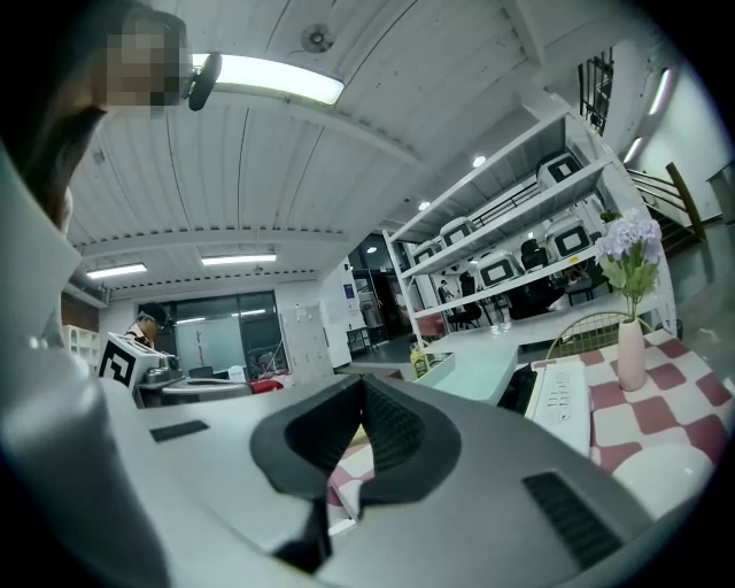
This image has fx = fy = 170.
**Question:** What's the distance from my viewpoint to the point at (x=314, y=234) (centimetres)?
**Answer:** 305.7 centimetres

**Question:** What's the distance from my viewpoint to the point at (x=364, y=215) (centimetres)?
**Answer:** 298.8 centimetres

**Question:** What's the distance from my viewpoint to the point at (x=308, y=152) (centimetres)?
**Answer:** 155.9 centimetres

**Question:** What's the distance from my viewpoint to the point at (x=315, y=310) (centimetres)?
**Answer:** 430.1 centimetres

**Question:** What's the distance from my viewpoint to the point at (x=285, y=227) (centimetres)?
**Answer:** 271.1 centimetres

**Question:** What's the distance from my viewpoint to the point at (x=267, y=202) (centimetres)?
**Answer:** 205.3 centimetres

